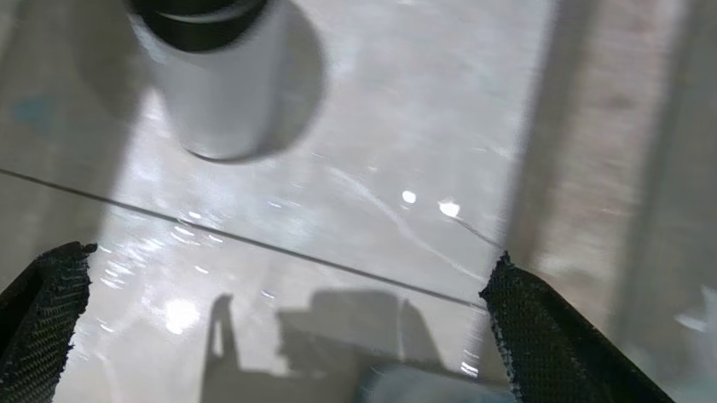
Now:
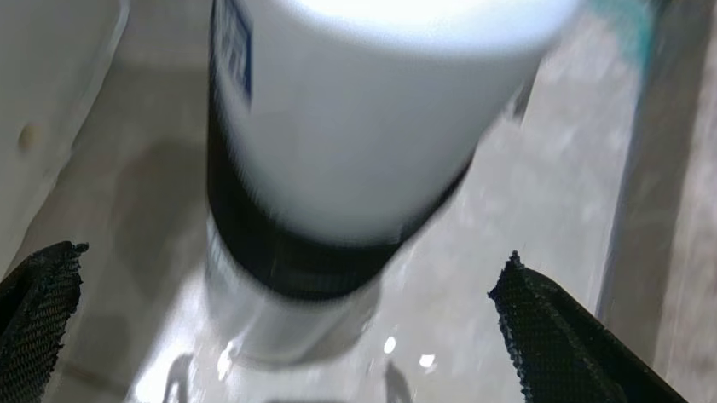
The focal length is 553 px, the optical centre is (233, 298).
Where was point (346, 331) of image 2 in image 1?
[297, 122]
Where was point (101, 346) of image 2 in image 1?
[78, 161]
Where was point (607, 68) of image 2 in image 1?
out of view
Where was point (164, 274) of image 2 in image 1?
[123, 90]
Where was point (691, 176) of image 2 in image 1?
out of view
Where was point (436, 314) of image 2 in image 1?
[382, 97]
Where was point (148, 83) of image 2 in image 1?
out of view
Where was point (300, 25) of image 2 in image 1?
out of view
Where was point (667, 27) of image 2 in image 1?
out of view
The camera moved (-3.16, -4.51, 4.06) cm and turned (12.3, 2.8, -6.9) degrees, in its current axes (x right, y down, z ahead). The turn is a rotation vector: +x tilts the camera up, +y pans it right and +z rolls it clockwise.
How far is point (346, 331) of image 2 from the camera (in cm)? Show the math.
Match in image 1: (297, 122)
Lens distortion: small
Without the rotation = (297, 122) rotated by (-12.3, -2.8, 6.9) degrees = (280, 253)
Shift in y = 253 − 331 = -78 px
Pixels from centre = 253 − 298 = -45 px
Depth = (focal length × move down − pixels from centre × move ahead) ÷ shift = (553 × (-4.51) − (-45) × 4.06) ÷ (-78) = (-2494.03 − (-182.7)) ÷ (-78) = -2311.33 ÷ (-78) = 29.6 cm
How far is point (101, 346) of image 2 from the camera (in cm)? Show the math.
Match in image 1: (78, 161)
Lens distortion: small
Without the rotation = (78, 161) rotated by (-12.3, -2.8, 6.9) degrees = (64, 262)
Shift in y = 262 − 346 = -84 px
Pixels from centre = 262 − 298 = -36 px
Depth = (focal length × move down − pixels from centre × move ahead) ÷ shift = (553 × (-4.51) − (-36) × 4.06) ÷ (-84) = (-2494.03 − (-146.16)) ÷ (-84) = -2347.87 ÷ (-84) = 28.0 cm
